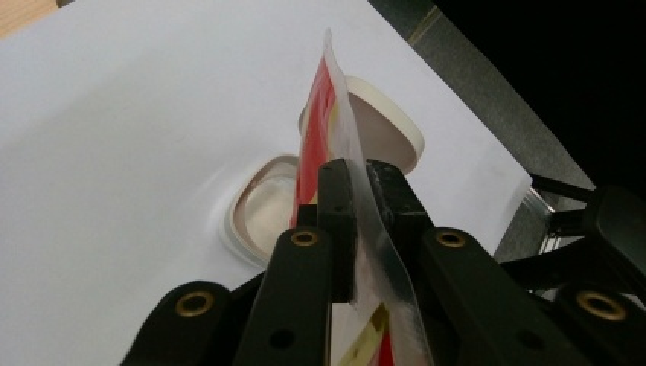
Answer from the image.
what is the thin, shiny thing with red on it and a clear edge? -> a plastic packet
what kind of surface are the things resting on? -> a white tabletop
I'm wondering how far pixel column 343, row 17 is from the white rounded container @ column 262, row 209. -> 25.4 centimeters
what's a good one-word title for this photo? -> grasping
Looking at this photo, what's the depth of the white rounded container @ column 262, row 209? -> 32.2 centimeters
